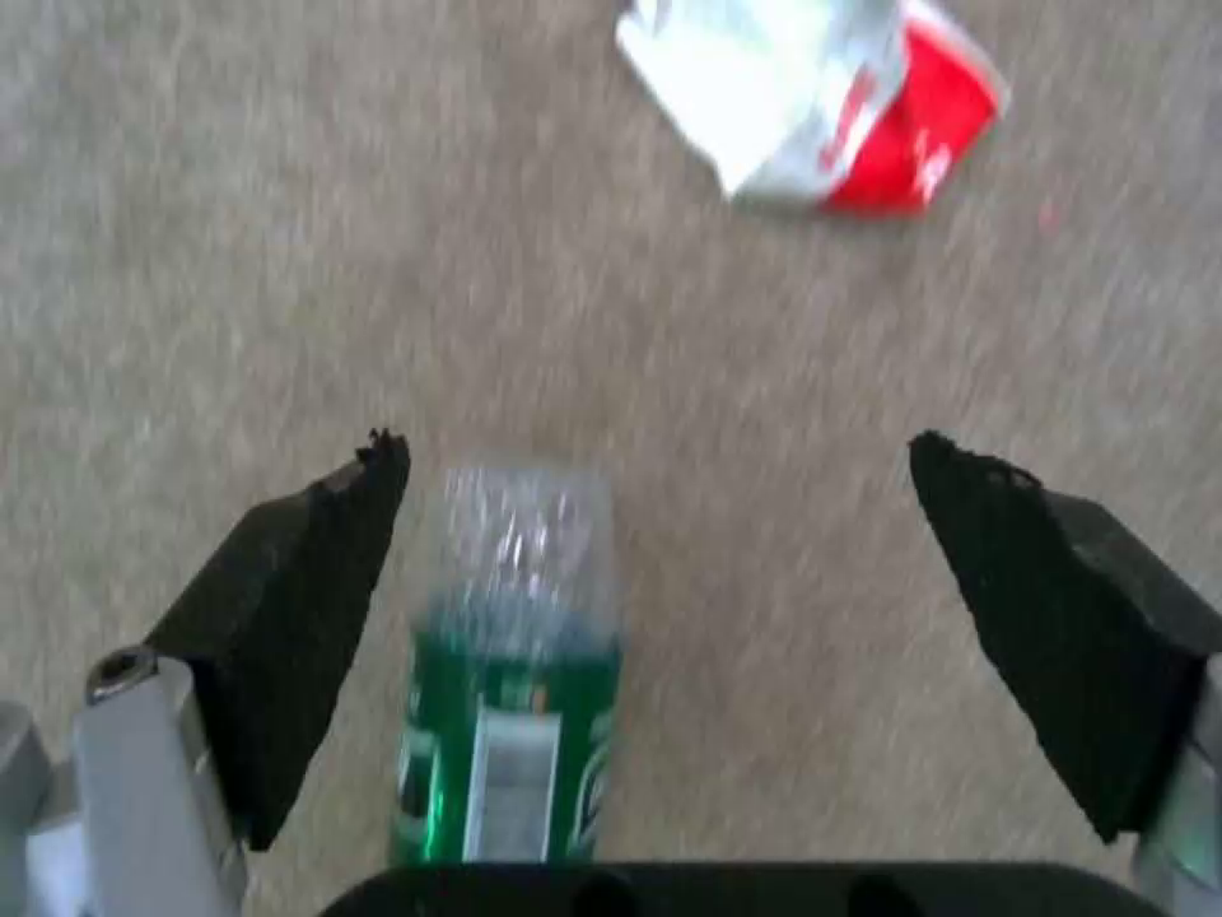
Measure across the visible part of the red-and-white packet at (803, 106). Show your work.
True size ≈ 13.1 cm
Edges: (662, 106), (1004, 106)
Size in pixels = 1004 - 662 = 342 px
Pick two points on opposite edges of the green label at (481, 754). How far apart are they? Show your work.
True size ≈ 5.3 cm
Edges: (402, 747), (604, 766)
Size in pixels = sqrt((604 - 402)^2 + (766 - 747)^2) = 203 px
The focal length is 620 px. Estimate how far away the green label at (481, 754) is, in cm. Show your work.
Distance = focal length * true size / size in pixels = 620 * 5.3 / 203 = 16.2 cm
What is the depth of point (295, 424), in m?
0.216
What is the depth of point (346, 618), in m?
0.097
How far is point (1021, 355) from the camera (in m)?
0.238
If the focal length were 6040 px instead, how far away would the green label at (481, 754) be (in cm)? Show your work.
Distance = focal length * true size / size in pixels = 6040 * 5.3 / 203 = 157.7 cm
